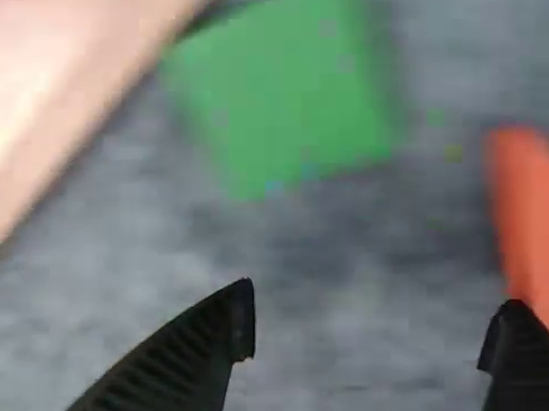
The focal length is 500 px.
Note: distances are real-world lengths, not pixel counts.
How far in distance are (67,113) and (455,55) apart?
7.9cm

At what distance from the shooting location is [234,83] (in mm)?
98

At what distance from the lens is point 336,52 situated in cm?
9.4

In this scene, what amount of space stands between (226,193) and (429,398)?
0.267 feet

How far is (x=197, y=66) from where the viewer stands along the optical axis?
97 millimetres

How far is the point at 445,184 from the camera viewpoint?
114mm

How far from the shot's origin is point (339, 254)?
12.3cm

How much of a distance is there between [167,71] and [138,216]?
0.116 feet

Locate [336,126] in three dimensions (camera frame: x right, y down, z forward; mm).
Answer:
(12, -16, 100)

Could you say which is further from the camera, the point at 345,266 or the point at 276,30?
the point at 345,266

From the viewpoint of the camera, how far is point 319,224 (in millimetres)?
120

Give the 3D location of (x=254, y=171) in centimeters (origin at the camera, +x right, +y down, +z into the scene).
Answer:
(-0.4, -0.7, 10.6)

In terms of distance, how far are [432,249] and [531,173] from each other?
3.0 centimetres

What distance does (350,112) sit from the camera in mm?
99

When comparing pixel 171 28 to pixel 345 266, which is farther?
pixel 345 266

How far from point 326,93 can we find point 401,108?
2.0 centimetres

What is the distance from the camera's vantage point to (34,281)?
132 mm

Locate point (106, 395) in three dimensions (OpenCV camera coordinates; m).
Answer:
(-0.029, 0.033, 0.087)

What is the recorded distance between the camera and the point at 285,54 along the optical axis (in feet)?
0.311

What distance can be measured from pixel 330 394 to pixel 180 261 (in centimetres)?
5.7

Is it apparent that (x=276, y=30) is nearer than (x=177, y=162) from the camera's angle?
Yes
